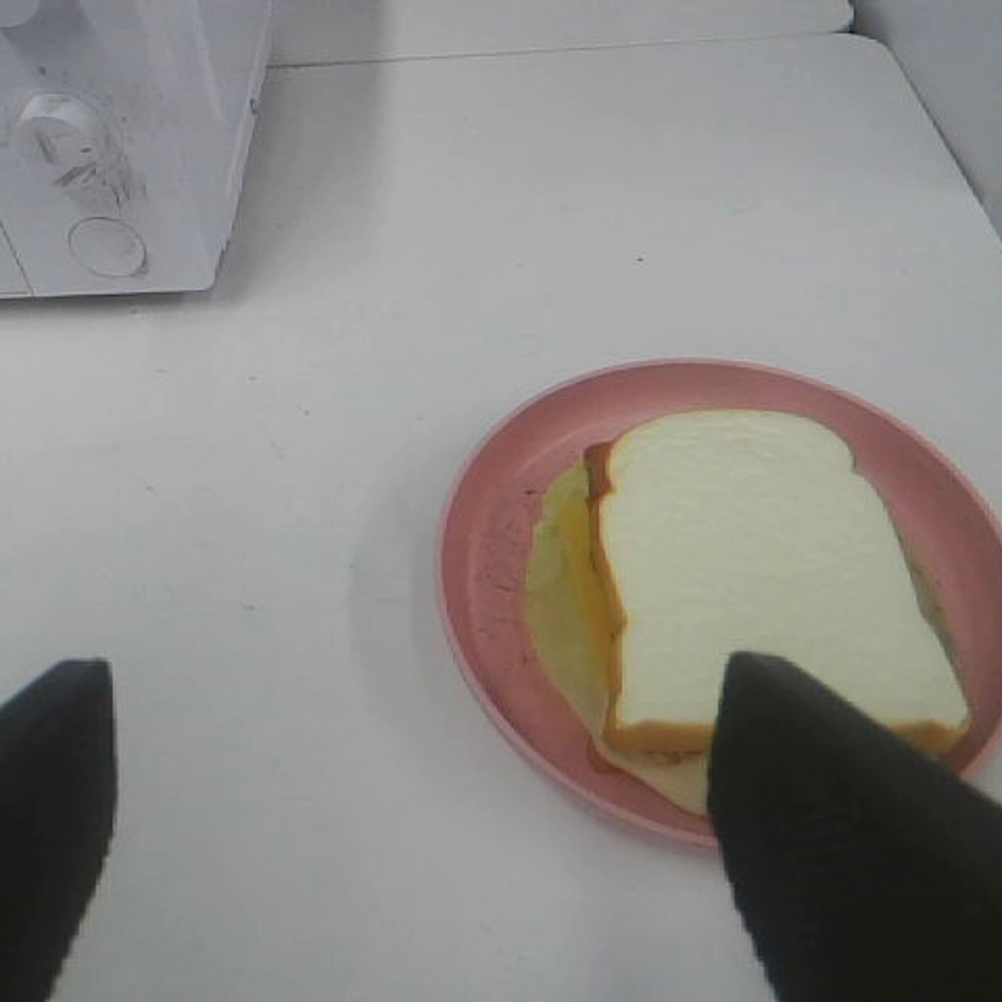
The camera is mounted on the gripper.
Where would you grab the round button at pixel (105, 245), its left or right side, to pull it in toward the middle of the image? right
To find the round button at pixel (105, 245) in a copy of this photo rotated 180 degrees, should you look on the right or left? right
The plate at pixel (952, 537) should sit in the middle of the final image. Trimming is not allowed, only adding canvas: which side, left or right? right
